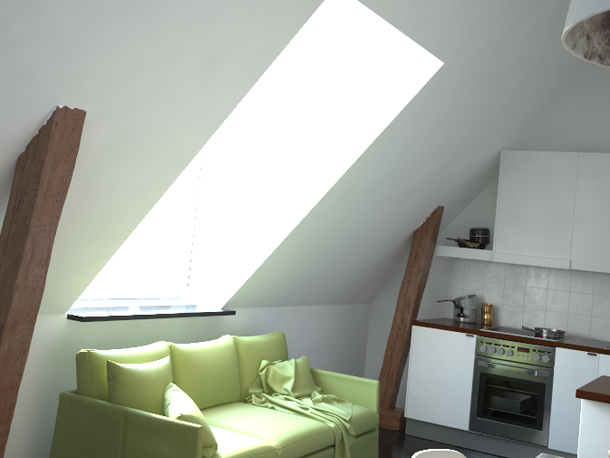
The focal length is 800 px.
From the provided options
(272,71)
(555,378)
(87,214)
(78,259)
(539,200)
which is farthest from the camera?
(539,200)

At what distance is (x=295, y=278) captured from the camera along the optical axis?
588cm

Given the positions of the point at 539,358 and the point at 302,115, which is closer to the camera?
the point at 302,115

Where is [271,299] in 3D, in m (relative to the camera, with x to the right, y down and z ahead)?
(-0.25, 0.51, 5.88)

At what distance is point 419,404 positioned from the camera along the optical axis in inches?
257

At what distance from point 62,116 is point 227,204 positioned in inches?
98.5

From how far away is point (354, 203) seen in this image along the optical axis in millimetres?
5514

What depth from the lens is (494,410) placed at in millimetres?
6238

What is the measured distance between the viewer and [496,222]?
660 cm

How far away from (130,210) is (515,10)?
8.65 ft

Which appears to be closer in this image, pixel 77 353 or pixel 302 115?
pixel 77 353

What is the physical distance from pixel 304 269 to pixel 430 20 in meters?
2.21

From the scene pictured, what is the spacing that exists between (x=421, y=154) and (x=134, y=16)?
3100 millimetres

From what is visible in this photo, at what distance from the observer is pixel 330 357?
6.92m

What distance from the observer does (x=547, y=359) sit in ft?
19.8

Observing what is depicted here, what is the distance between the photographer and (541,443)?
6061 millimetres

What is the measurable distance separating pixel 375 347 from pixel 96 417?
409 cm

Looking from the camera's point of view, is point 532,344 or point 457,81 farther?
point 532,344

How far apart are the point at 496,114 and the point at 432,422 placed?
7.99 ft

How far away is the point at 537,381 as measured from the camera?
6.10 meters

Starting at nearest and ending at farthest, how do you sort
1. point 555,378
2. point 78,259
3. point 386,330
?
1. point 78,259
2. point 555,378
3. point 386,330

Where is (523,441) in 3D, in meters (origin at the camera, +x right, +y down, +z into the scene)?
(1.61, 1.56, 6.12)

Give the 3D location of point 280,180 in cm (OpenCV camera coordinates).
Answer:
(-16, -32, 525)
